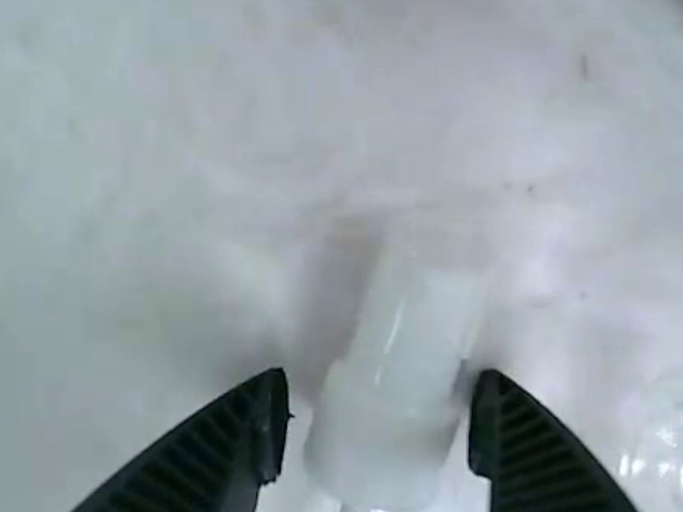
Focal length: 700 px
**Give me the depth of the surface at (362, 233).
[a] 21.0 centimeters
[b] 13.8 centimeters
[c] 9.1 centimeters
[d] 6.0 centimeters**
[b]

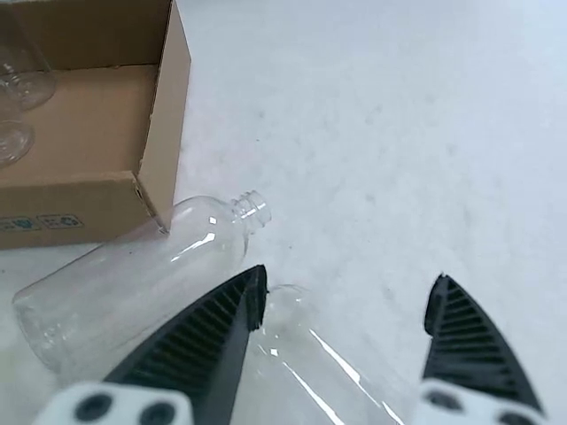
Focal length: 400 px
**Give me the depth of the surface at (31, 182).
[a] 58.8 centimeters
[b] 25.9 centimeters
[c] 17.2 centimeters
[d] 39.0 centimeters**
[c]

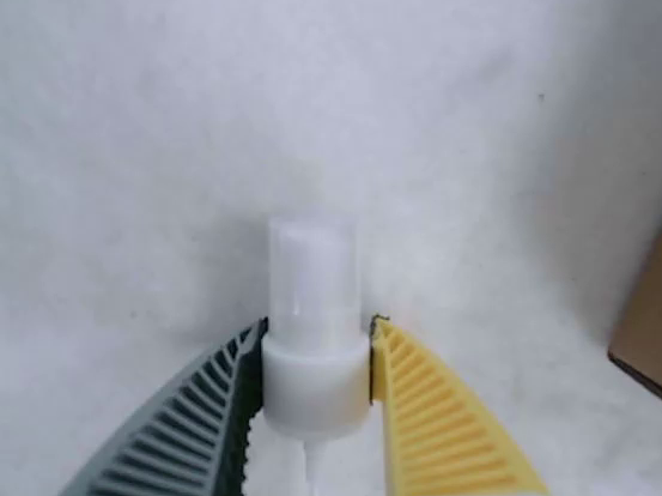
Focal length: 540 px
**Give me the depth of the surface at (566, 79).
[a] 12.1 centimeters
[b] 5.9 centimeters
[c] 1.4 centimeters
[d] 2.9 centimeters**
[a]

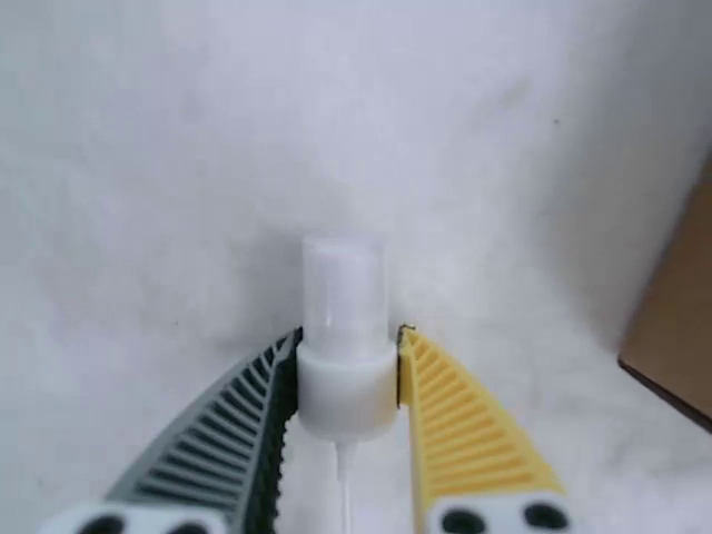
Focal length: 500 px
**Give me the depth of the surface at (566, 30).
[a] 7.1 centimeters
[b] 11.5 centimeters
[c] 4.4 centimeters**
[b]

